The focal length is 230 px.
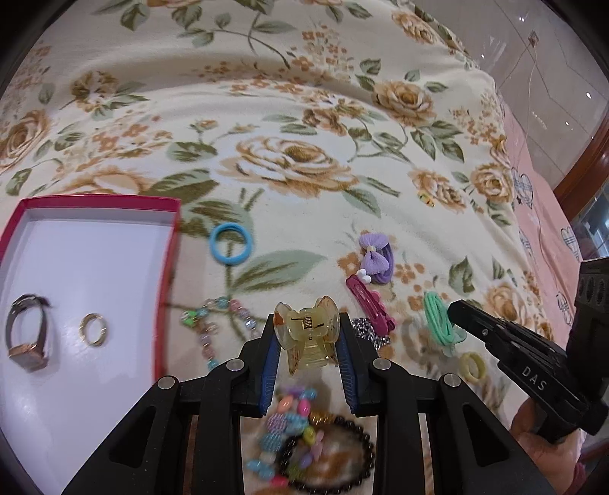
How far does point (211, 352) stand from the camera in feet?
0.476

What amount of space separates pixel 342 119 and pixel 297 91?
4.42 inches

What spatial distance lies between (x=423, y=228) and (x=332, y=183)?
0.456 ft

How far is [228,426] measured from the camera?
50mm

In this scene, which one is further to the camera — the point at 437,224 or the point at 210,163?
the point at 437,224

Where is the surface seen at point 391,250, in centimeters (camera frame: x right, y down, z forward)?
(8.9, -1.0, 24.0)

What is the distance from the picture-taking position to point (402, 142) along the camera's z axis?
0.452m

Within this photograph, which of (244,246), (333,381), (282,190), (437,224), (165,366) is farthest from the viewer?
(437,224)

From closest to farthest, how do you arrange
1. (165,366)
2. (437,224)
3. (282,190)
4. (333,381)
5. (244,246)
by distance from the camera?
(165,366) < (333,381) < (244,246) < (282,190) < (437,224)

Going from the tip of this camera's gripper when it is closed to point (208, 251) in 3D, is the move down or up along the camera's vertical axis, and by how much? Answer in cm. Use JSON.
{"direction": "up", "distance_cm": 4.3}

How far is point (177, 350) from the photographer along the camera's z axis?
0.451 ft

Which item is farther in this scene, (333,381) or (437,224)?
(437,224)

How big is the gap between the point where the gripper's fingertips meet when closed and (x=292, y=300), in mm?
57

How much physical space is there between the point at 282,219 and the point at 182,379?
16.6 cm

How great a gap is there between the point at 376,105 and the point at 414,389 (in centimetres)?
59.2

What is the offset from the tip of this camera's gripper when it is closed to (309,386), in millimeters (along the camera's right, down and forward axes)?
(1, 55, 20)

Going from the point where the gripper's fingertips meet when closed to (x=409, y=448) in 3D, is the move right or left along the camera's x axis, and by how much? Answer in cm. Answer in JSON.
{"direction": "right", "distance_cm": 2.5}

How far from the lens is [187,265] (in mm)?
174

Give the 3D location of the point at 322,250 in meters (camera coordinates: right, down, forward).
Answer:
(0.014, -0.009, 0.221)

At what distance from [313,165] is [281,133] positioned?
8.0 centimetres

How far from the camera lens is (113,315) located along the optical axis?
0.127 meters

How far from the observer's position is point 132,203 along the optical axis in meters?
0.162

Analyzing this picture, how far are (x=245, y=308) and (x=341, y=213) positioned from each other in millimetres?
148

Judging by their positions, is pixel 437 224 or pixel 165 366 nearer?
pixel 165 366

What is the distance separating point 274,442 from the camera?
0.380 feet

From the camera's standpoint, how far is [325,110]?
37.9 centimetres

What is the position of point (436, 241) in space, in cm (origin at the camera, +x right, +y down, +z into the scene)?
(17.7, -2.6, 28.9)
